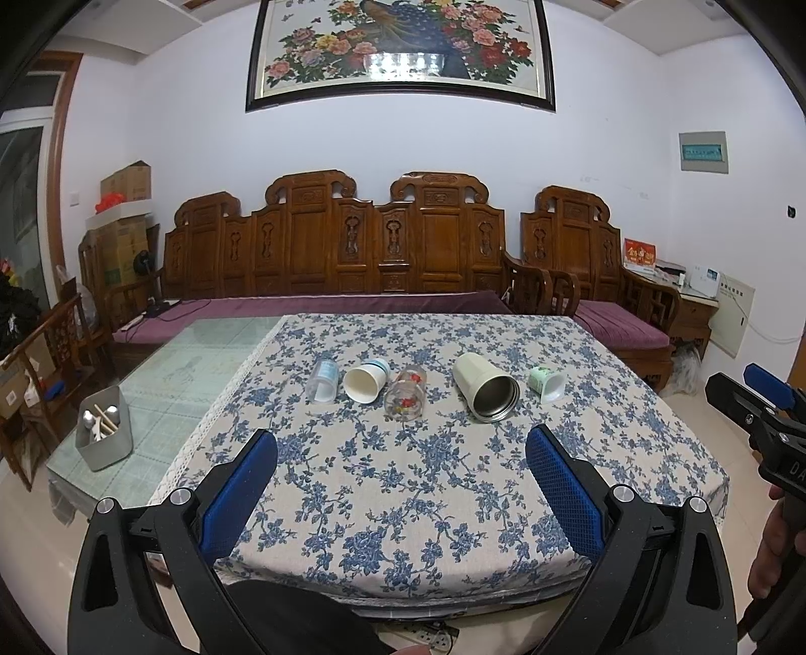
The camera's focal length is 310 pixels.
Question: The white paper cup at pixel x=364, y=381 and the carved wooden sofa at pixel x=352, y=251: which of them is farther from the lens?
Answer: carved wooden sofa

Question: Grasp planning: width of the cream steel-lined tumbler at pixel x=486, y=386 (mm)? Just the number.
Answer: 82

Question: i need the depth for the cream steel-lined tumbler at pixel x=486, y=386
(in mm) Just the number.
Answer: 523

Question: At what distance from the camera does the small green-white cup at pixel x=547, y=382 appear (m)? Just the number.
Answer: 0.545

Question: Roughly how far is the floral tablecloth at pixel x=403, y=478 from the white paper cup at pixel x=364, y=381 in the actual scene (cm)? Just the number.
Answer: 20.5

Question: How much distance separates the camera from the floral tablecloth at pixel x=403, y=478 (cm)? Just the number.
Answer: 40.4

